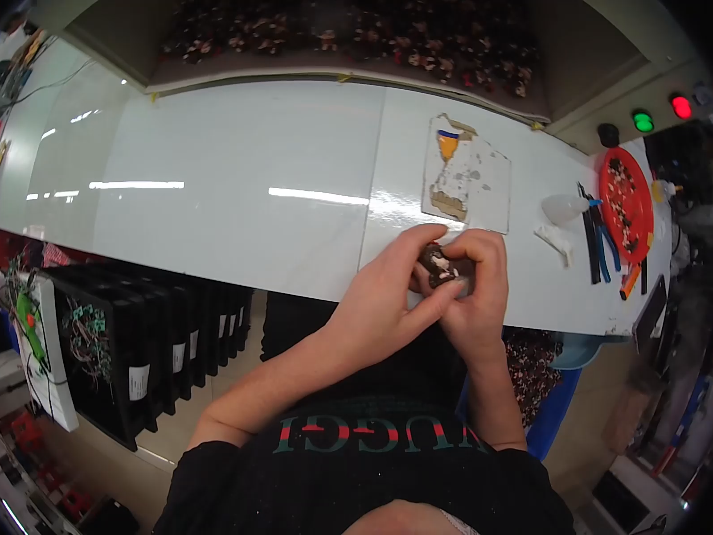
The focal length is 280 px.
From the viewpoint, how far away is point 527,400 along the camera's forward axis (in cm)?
66.2

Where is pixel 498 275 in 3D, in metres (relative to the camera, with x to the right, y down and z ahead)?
(0.117, 0.005, 0.204)

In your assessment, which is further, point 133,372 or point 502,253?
point 133,372

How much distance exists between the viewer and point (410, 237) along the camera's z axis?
0.207 meters

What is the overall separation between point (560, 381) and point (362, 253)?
0.854m

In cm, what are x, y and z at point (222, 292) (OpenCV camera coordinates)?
(-38.5, 7.0, 71.7)

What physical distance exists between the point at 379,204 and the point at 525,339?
24.75 inches

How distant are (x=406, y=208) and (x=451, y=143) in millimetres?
90

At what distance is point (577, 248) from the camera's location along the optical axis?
0.276 m

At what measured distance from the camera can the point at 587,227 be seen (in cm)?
27.4

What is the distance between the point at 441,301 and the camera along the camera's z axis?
0.215m

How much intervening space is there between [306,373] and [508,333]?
0.615 meters

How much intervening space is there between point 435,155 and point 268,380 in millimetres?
288

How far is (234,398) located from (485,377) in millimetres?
266

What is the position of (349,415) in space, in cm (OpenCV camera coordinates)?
(-0.5, 14.4, 24.1)

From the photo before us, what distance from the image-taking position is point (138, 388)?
0.345 metres

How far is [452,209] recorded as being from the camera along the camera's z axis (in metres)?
0.267

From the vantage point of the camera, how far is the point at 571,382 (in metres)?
0.599

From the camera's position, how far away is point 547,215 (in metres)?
0.271
